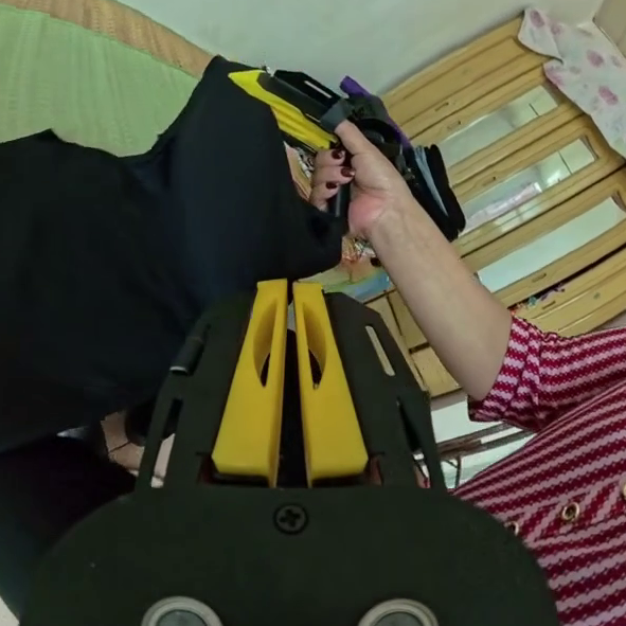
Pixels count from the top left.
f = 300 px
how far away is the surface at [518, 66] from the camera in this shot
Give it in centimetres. 113.4 cm
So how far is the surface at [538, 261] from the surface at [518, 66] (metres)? 1.177 m
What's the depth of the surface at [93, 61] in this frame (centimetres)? 46.1 cm
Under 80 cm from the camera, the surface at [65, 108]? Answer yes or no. yes
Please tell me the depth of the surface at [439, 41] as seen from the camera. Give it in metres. 1.221 m
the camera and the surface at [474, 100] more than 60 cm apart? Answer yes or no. yes
